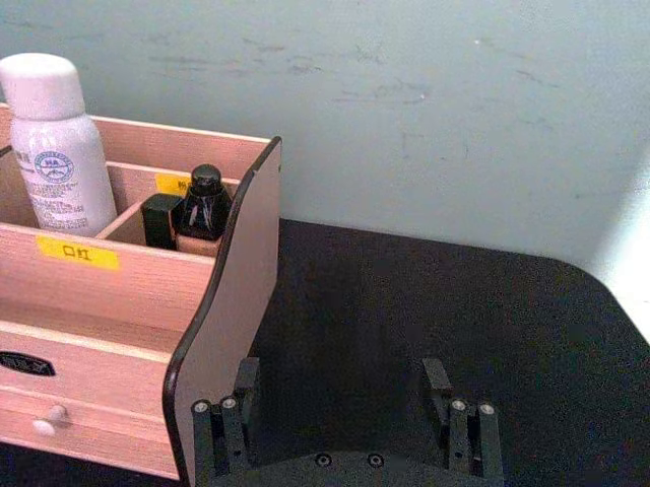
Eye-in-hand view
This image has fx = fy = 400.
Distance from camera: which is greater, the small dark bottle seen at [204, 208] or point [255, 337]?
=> Point [255, 337]
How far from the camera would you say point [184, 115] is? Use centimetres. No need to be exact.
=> 43 cm
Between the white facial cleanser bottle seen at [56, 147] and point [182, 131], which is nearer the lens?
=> The white facial cleanser bottle seen at [56, 147]
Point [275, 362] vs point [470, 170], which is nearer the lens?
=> Point [275, 362]
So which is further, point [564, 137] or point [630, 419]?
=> Point [564, 137]
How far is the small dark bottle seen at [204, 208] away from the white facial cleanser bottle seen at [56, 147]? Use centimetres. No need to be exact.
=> 8 cm
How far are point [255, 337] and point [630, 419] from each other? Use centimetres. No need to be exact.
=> 28 cm
